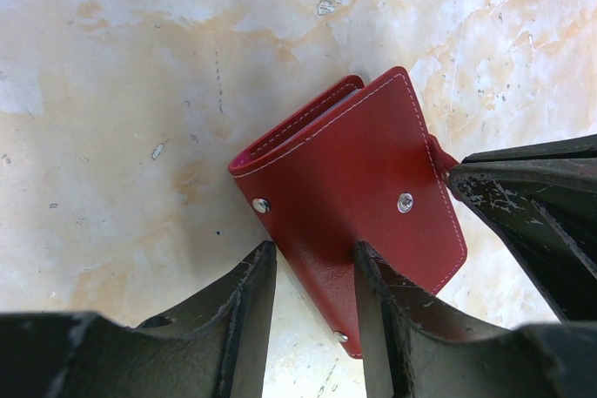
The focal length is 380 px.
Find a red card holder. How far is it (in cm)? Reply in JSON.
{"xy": [328, 174], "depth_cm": 13.8}
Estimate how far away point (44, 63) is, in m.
0.108
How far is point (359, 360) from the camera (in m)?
0.190
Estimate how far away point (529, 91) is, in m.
0.223
